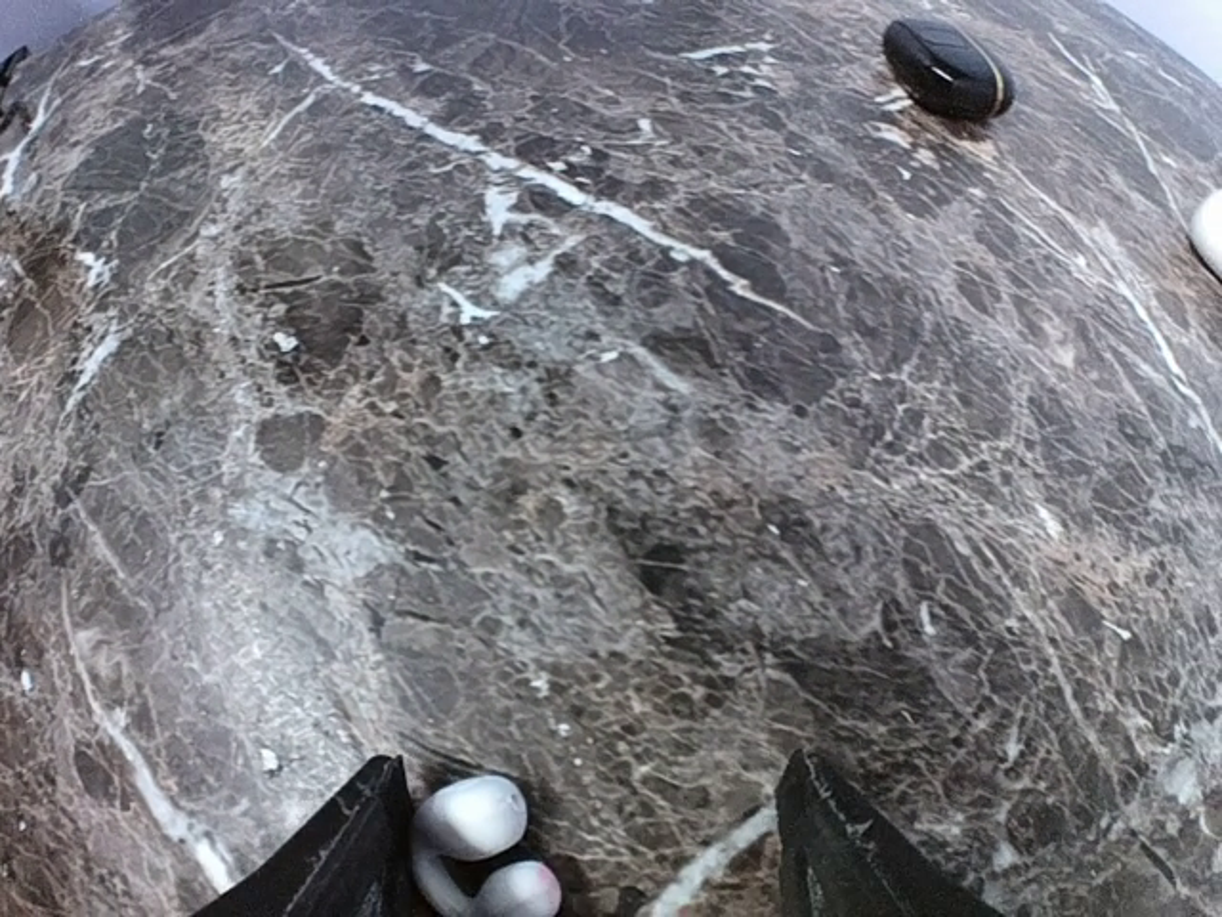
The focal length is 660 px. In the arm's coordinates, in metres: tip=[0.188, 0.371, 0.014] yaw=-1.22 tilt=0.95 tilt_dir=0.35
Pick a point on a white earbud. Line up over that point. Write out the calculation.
White earbud: at (472, 820)
Going straight down, the gripper lands at: (595, 792)
Error right in the image ≈ -0.019 m
Error up in the image ≈ -0.005 m
Image right, in the arm's axes = (cos(yaw), sin(yaw)) = (cos(-1.22), sin(-1.22)) = (0.344, -0.939)
Image up, in the arm's axes = (-sin(yaw), cos(yaw)) = (0.939, 0.344)
Move = error right · image right + error up · image up = -0.019 · (0.344, -0.939) + (-0.005) · (0.939, 0.344) = (-0.011, 0.016) m
New position = tip + move = (0.188, 0.371) + (-0.011, 0.016) = (0.177, 0.387) m
Distance to move = √((-0.011)² + 0.016²) = 0.019 m
Lined up already (within 0.02 m)? 0.019 < 0.02, so yes
